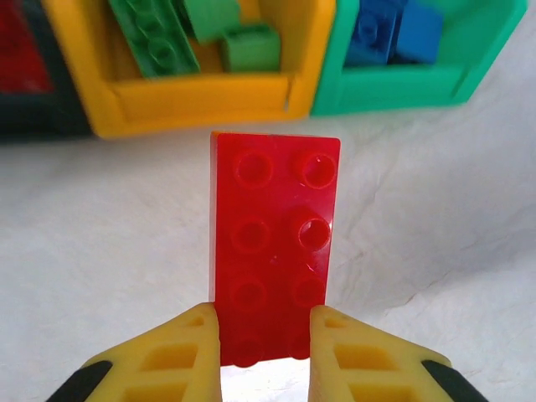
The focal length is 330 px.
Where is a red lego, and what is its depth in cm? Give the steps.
Pixel: (275, 234)
Edges: (274, 359), (275, 136)
Apparent size = √((275 - 274)² + (359 - 136)²) = 223 px
True size ≈ 5.9 cm
Distance = focal length · true size / apparent size = 330 · 5.9 / 223 = 8.7 cm
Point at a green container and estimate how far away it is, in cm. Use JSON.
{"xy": [394, 84], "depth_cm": 20.0}
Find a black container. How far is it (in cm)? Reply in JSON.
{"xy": [38, 126], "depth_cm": 16.1}
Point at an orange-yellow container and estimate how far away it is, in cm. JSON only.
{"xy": [201, 105], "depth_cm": 17.6}
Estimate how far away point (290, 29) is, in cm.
18.2
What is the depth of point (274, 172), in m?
0.081
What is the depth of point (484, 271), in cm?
26.6
